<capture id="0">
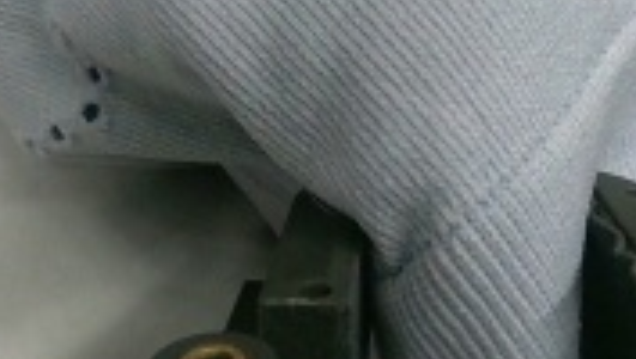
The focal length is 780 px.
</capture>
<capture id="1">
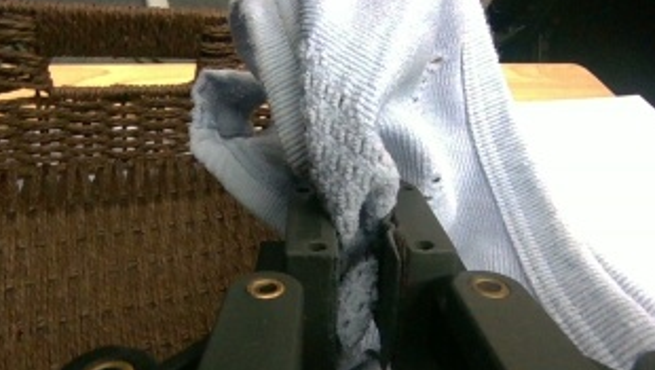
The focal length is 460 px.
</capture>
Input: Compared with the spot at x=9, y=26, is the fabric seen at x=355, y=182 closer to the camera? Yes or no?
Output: Yes.
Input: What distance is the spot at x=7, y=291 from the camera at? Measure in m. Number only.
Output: 0.238
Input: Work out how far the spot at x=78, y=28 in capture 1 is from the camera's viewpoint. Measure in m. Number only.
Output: 0.233
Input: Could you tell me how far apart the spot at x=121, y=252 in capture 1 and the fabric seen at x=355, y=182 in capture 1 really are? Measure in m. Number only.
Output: 0.227
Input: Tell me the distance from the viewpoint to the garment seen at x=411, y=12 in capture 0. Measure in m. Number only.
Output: 0.080
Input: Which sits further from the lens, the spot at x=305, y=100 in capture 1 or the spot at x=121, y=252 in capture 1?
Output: spot at x=121, y=252 in capture 1
